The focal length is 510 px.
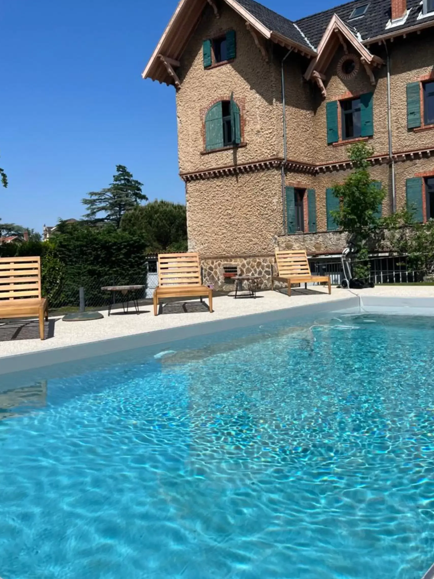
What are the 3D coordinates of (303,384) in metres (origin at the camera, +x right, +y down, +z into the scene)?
(0.98, 1.08, 5.85)

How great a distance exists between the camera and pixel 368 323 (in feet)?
31.9

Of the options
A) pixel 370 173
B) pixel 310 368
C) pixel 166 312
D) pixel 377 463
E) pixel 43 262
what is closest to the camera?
pixel 377 463

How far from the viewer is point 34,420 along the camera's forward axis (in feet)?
16.2

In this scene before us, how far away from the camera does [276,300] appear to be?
478 inches

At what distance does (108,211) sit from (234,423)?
5442 centimetres

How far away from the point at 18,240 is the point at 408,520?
2560 centimetres

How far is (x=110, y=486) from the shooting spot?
3.55m

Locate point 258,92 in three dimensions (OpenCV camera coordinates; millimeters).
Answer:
(1553, -7416, 18808)

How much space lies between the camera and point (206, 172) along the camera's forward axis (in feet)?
67.7

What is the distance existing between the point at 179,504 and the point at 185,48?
21.2 m

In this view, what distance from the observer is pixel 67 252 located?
14.1m

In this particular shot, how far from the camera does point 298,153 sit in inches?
770

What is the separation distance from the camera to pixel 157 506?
10.6 ft

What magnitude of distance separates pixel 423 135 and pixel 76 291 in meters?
13.1

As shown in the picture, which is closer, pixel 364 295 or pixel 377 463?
pixel 377 463

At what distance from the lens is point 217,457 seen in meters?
3.93

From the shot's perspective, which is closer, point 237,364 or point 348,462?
point 348,462

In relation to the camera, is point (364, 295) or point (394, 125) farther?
point (394, 125)

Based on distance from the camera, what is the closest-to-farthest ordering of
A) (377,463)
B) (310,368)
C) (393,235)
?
(377,463), (310,368), (393,235)

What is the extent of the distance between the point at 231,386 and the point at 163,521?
2828 mm

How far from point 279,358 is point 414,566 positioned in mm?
4647

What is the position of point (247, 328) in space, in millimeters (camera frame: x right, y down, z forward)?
(538, 687, 9133)
